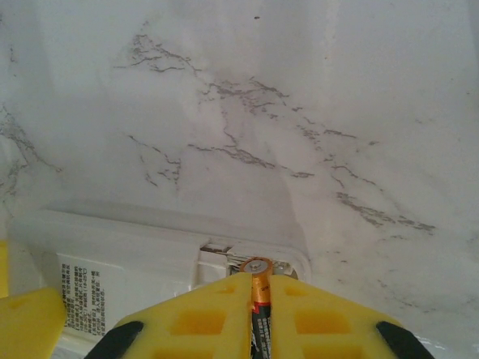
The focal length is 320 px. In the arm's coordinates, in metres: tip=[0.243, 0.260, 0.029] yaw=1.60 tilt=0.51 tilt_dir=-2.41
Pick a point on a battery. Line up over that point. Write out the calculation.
Battery: at (260, 298)
Where the gripper would land: (273, 276)
Gap right in the image: about 0.000 m
Gap up in the image: about -0.002 m
Image right, in the arm's axes = (cos(yaw), sin(yaw)) = (cos(1.60), sin(1.60)) = (-0.029, 1.000)
Image up, in the arm's axes = (-sin(yaw), cos(yaw)) = (-1.000, -0.029)
Move = gap right * image right + gap up * image up = 0.000 * (-0.029, 1.000) + (-0.002) * (-1.000, -0.029) = (0.002, 0.000) m
Target = tip + move = (0.243, 0.260) + (0.002, 0.000) = (0.245, 0.260) m
Length of the move = sqrt(0.002^2 + 0.000^2) = 0.002 m
Already lined up (within 0.02 m)? 0.002 < 0.02, so yes
